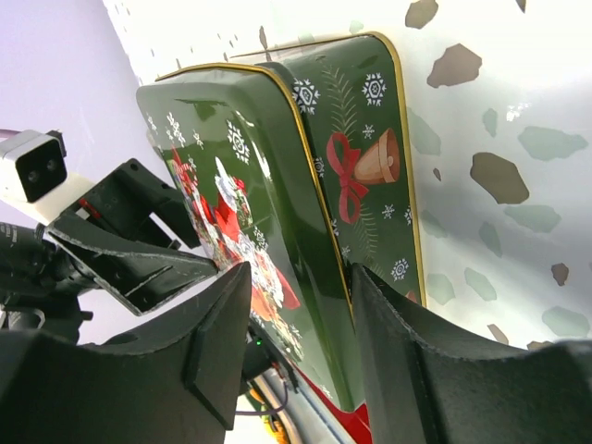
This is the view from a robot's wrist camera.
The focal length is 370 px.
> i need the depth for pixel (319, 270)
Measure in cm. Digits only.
13.3
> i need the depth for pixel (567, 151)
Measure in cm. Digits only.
9.6
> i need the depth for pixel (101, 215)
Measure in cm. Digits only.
29.8
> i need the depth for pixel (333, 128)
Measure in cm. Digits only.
12.1
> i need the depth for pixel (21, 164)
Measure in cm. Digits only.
25.7
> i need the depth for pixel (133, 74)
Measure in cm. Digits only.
69.7
